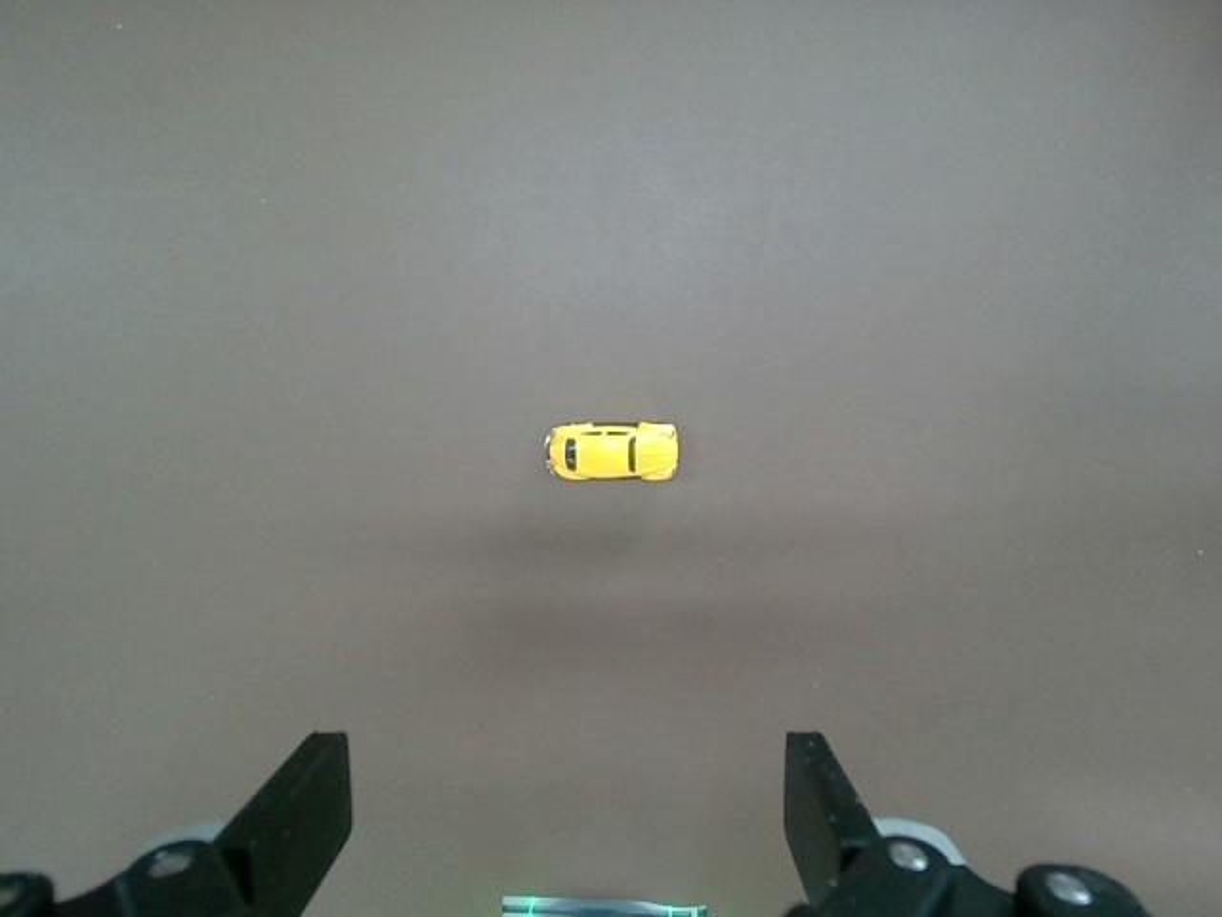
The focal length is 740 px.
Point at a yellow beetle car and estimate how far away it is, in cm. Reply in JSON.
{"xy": [587, 449], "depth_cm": 60.2}
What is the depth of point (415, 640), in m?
0.666
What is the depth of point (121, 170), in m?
0.608
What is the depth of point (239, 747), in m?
0.688
